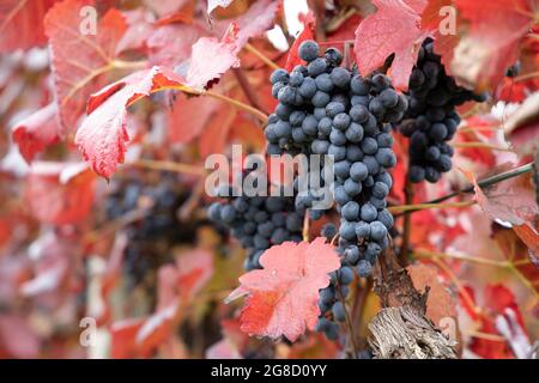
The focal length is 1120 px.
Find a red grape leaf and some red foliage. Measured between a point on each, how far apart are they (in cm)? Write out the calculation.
Red grape leaf: pixel (113, 117), depth ≈ 70.9 cm
Red foliage: pixel (286, 289), depth ≈ 70.6 cm
Difference in the image plane ≈ 15.4 cm
Depth difference = 70.9 - 70.6 = 0.3 cm
Straight-line distance = √(difference in the image plane² + depth difference²) = √(15.4² + 0.3²) = 15.4 cm
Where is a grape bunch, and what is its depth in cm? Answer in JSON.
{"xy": [353, 151], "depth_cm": 70.8}
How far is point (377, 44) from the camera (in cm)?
70.9
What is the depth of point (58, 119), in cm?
85.6
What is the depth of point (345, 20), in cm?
82.2
